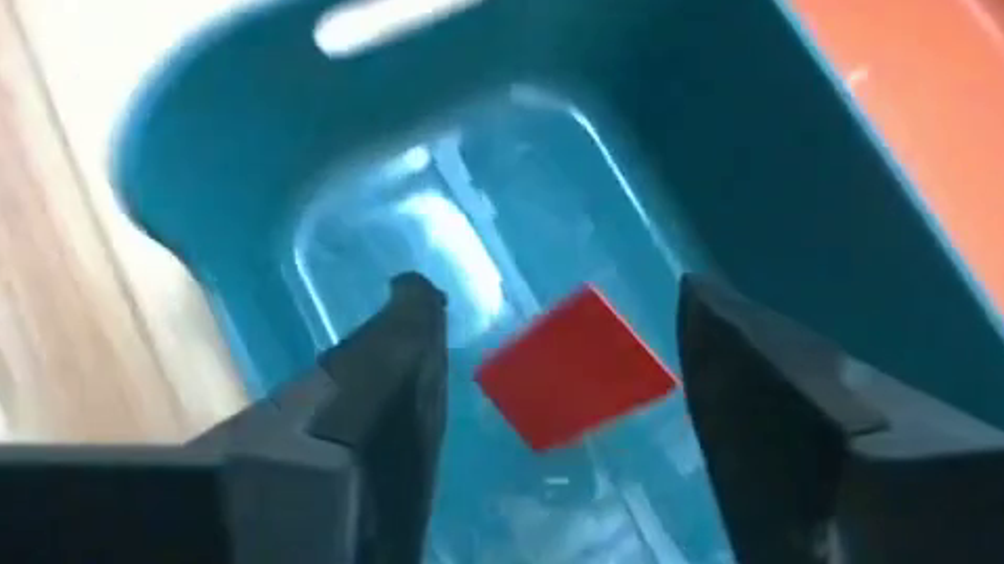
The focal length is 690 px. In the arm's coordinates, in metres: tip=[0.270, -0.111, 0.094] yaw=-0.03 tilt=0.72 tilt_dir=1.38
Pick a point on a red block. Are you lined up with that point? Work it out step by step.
Red block: at (577, 370)
Going straight down, the gripper lands at: (495, 364)
Gap right in the picture ≈ 0.017 m
Gap up in the picture ≈ -0.003 m
Picture right, in the arm's axes = (cos(yaw), sin(yaw)) = (cos(-0.03), sin(-0.03)) = (1.000, -0.030)
Picture up, in the arm's axes = (-sin(yaw), cos(yaw)) = (0.030, 1.000)
Move = gap right · picture right + gap up · picture up = 0.017 · (1.000, -0.030) + (-0.003) · (0.030, 1.000) = (0.017, -0.004) m
Goal = tip + move = (0.270, -0.111) + (0.017, -0.004) = (0.287, -0.115) m
Length of the move = √(0.017² + (-0.004)²) = 0.017 m
Lined up (within 0.02 m)? 0.017 < 0.02, so yes
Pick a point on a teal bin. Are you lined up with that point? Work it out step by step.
Teal bin: at (600, 133)
Going straight down, the gripper lands at: (495, 364)
Gap right in the picture ≈ 0.036 m
Gap up in the picture ≈ 0.075 m
Picture right, in the arm's axes = (cos(yaw), sin(yaw)) = (cos(-0.03), sin(-0.03)) = (1.000, -0.030)
Picture up, in the arm's axes = (-sin(yaw), cos(yaw)) = (0.030, 1.000)
Move = gap right · picture right + gap up · picture up = 0.036 · (1.000, -0.030) + 0.075 · (0.030, 1.000) = (0.038, 0.074) m
Goal = tip + move = (0.270, -0.111) + (0.038, 0.074) = (0.308, -0.037) m
Length of the move = √(0.038² + 0.074²) = 0.083 m
Lined up (within 0.02 m)? 0.083 ≥ 0.02, so no
